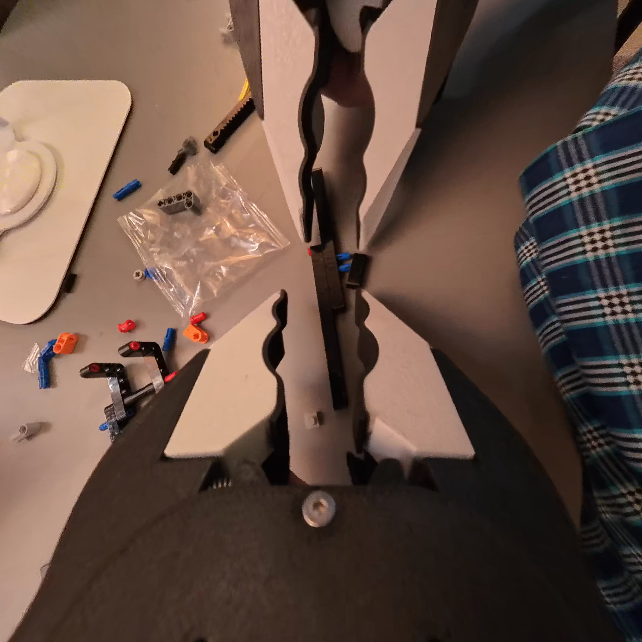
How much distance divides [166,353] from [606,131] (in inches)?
9.23

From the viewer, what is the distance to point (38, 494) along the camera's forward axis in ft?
0.60

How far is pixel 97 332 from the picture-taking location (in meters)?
0.20

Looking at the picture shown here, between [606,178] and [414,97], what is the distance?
0.07 meters

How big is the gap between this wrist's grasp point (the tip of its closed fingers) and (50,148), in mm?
293

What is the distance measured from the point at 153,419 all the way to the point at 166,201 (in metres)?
0.19

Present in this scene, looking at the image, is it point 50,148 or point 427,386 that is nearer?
point 427,386

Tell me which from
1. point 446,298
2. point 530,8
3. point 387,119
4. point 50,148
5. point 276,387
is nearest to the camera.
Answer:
point 276,387

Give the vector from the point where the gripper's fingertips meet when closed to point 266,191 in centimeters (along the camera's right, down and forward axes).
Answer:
(-4.0, -7.9, 4.5)

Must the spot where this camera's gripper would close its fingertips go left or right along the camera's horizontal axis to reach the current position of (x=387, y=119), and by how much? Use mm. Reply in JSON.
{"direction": "right", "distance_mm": 29}

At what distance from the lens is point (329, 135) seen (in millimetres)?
195

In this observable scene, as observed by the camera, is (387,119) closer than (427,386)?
No

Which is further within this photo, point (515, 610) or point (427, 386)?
point (427, 386)

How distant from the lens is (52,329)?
207mm

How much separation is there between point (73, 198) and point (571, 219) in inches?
12.85

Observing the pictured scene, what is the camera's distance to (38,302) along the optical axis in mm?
211

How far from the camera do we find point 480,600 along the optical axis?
0.04 m

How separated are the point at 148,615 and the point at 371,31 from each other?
0.569 ft

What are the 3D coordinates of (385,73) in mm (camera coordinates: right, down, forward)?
(26, -101, 110)

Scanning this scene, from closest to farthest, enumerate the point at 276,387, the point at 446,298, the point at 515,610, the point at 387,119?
the point at 515,610, the point at 276,387, the point at 387,119, the point at 446,298

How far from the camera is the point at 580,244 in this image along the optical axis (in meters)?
0.09

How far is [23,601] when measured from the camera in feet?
0.56

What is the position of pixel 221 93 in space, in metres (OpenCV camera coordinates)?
(-0.082, -0.188, 0.222)

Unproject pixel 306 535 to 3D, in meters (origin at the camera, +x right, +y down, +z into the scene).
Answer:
(-0.002, 0.036, 0.046)

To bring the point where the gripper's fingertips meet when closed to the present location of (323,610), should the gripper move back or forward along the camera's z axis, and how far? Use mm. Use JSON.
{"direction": "back", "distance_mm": 113}

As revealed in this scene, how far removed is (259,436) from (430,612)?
0.147ft

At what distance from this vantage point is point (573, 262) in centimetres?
8.7
